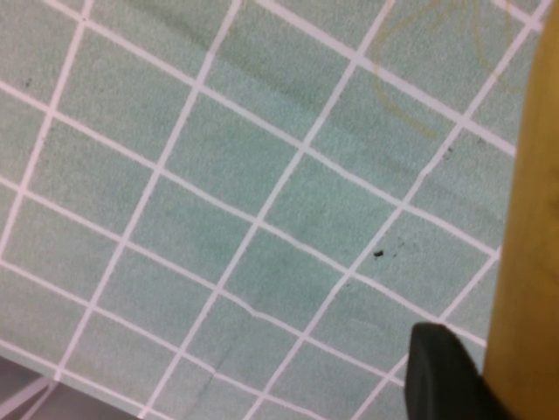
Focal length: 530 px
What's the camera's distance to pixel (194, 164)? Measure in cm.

Approx. 22.0 centimetres

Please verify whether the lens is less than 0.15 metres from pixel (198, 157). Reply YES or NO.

NO

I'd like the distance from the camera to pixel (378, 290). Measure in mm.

Approx. 239 millimetres

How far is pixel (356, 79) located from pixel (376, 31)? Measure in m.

Approx. 0.018 metres

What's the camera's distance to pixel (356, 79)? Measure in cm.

Approx. 20.0 centimetres

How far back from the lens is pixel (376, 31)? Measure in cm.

Approx. 19.3 centimetres

